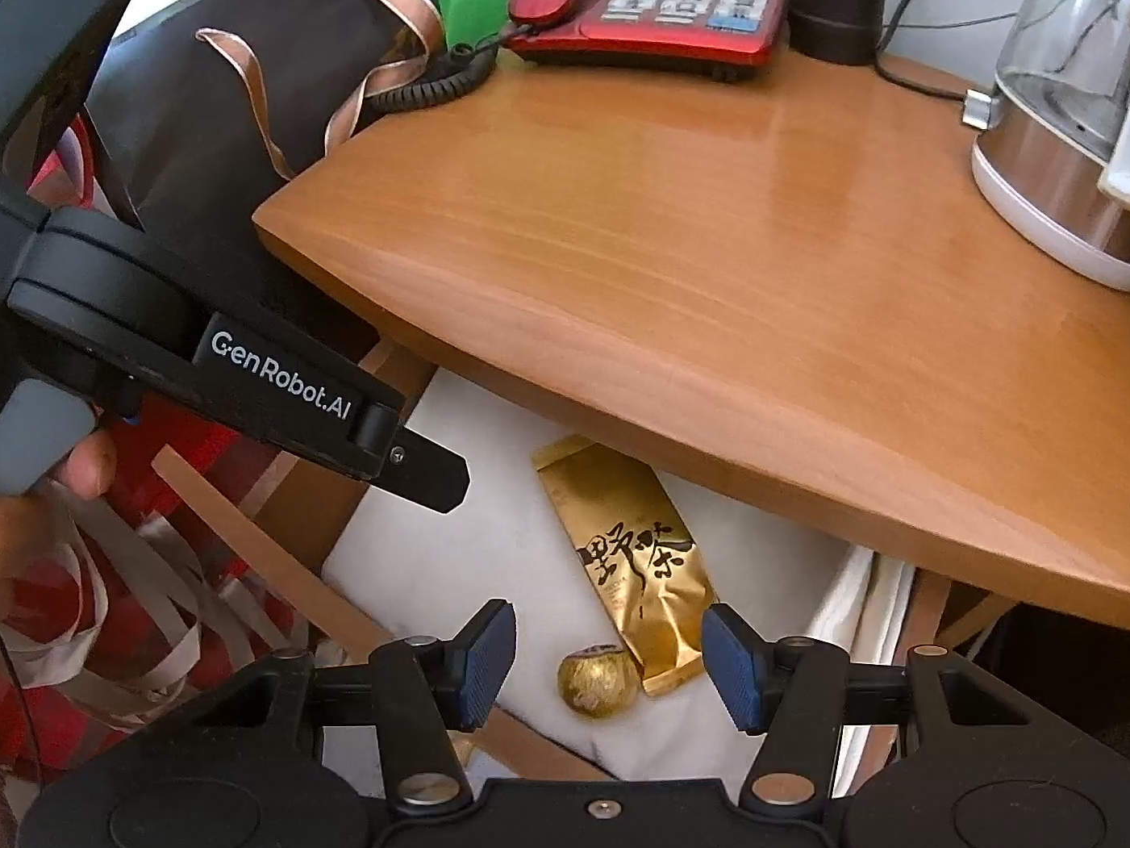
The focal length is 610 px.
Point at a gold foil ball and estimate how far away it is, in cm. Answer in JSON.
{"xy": [597, 679], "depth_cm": 28.0}
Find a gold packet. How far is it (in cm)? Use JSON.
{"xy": [637, 552], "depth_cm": 30.7}
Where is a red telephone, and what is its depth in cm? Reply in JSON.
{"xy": [705, 10], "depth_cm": 30.8}
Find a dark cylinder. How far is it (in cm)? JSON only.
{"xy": [835, 6], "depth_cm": 31.7}
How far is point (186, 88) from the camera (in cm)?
22.5
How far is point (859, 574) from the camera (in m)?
0.245
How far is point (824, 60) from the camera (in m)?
0.357
